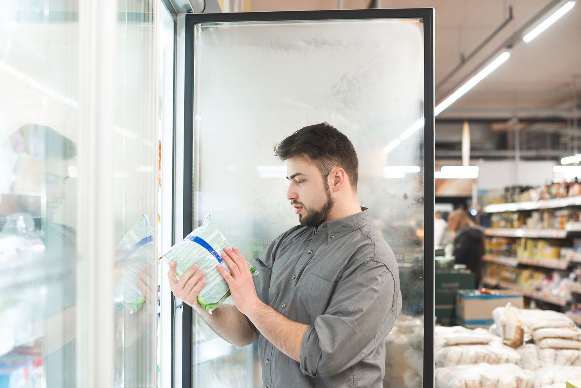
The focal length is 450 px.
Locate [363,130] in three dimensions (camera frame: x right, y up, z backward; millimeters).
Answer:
(332, 292, -2072)

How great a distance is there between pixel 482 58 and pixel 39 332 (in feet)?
28.1

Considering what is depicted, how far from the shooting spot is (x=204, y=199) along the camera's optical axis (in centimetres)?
210

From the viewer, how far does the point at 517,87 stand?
931 cm

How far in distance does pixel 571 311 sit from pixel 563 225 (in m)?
1.11

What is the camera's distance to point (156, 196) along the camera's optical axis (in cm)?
140

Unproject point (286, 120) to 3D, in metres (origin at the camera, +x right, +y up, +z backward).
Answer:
(-0.02, 0.34, -2.10)

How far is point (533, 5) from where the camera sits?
5730 mm

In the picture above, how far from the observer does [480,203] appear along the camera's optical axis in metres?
10.8

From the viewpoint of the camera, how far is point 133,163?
1204 mm

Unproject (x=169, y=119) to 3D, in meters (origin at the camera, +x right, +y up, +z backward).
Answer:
(-0.56, 0.34, -2.07)

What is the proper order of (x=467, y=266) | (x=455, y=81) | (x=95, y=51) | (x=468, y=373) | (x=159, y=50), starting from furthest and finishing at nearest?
1. (x=455, y=81)
2. (x=467, y=266)
3. (x=468, y=373)
4. (x=159, y=50)
5. (x=95, y=51)

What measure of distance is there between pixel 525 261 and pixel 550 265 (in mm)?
876

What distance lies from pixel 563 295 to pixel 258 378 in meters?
5.28

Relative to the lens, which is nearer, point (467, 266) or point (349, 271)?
point (349, 271)

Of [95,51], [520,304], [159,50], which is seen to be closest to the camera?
[95,51]

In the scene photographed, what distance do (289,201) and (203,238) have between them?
77 cm

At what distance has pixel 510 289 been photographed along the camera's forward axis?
25.8 ft

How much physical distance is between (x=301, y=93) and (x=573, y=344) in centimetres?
225

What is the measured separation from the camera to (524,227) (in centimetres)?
734

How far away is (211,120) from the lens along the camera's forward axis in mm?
2105

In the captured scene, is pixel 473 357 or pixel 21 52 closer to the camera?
pixel 21 52
